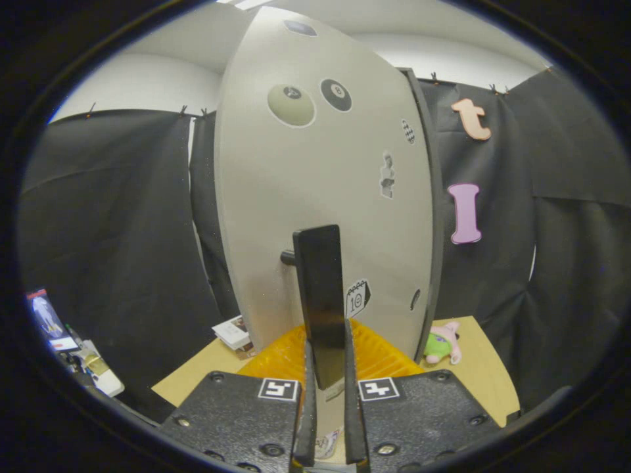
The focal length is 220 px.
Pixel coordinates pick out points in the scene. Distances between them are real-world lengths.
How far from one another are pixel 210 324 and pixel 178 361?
35.9cm

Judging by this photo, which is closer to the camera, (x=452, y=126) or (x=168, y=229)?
(x=452, y=126)

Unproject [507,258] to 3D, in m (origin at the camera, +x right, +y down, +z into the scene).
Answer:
(0.824, 0.098, 0.651)

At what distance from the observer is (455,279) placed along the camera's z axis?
2.393 ft

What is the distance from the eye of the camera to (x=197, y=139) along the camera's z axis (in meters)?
1.00

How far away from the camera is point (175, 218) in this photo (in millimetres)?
949

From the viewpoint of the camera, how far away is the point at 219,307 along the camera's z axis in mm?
1119

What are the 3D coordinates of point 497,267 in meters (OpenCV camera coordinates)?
(0.777, 0.144, 0.672)

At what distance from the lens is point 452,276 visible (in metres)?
0.73

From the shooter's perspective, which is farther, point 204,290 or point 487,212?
point 204,290

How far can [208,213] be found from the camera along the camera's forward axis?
3.415 ft

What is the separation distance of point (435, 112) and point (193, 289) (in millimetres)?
1510

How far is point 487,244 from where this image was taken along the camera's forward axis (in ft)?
2.22

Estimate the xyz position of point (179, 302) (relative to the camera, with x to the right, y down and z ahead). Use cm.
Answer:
(-72.5, 38.7, 92.1)

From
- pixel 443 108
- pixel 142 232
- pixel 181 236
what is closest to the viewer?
pixel 443 108

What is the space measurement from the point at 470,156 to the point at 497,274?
1.925 ft

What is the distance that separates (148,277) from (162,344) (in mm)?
429

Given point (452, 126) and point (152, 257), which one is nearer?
point (452, 126)

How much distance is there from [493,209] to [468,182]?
0.566 feet

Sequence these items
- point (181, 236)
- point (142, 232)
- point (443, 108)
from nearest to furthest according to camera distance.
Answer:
point (443, 108) → point (142, 232) → point (181, 236)

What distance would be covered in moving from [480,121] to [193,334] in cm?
186.5

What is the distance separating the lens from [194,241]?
102.6 cm

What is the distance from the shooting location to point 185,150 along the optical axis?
37.65 inches
